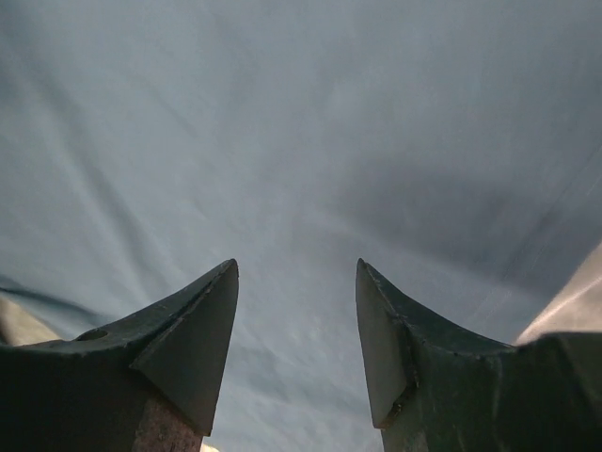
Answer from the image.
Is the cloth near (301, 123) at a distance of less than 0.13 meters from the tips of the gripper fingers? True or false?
True
